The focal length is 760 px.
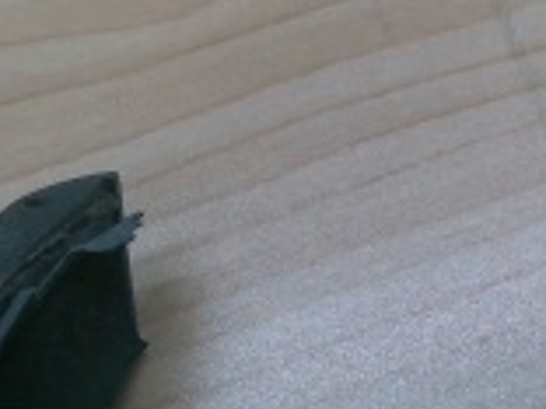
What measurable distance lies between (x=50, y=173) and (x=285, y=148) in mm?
35

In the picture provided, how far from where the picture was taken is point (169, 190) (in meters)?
0.11

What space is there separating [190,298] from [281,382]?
0.68 inches

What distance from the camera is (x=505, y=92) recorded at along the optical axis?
0.11 meters

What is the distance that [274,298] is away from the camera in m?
0.11

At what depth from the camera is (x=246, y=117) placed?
11.8 centimetres

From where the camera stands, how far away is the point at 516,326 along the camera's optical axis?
100 mm

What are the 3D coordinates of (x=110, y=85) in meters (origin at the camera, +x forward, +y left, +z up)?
(0.123, 0.025, 0.019)

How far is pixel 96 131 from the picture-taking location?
0.12m

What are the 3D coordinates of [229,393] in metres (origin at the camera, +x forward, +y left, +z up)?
(0.102, 0.005, -0.024)

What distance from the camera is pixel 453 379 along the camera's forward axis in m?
0.10

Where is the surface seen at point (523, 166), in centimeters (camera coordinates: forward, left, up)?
(10.9, -3.7, 0.6)

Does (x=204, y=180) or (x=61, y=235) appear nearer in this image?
(x=61, y=235)

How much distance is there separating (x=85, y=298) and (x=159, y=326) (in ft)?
0.09

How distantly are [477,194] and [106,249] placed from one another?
53mm

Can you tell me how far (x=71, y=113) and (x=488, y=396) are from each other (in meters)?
0.07

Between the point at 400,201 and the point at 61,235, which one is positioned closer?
the point at 61,235

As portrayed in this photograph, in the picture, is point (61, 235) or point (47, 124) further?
point (47, 124)

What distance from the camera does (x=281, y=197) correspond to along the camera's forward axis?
0.11 m

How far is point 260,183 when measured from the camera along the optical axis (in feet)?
0.37

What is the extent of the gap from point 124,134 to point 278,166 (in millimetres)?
24
